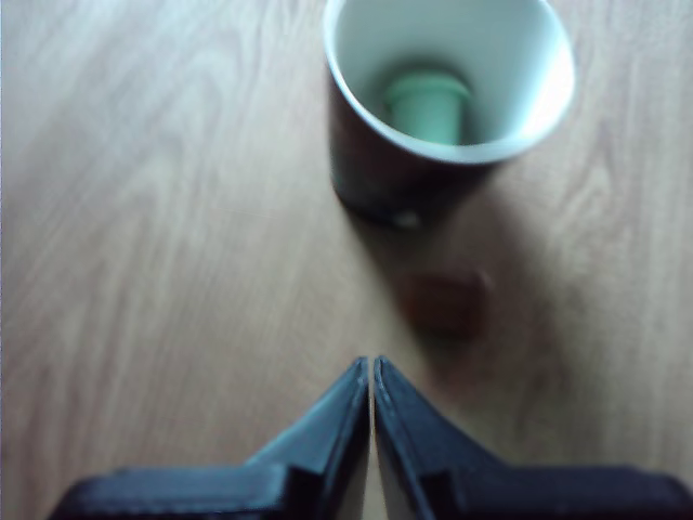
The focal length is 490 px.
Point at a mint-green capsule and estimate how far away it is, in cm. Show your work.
Location: (427, 105)
Endpoints: (383, 96), (463, 112)
Size in pixels = √((463 - 383)² + (112 - 96)²) = 82 px
Real size ≈ 3.4 cm
Distance from the camera = focal length · real size / size in pixels = 490 · 3.4 / 82 = 20.3 cm
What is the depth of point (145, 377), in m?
0.193
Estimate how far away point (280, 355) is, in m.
0.201
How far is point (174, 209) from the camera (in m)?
0.215
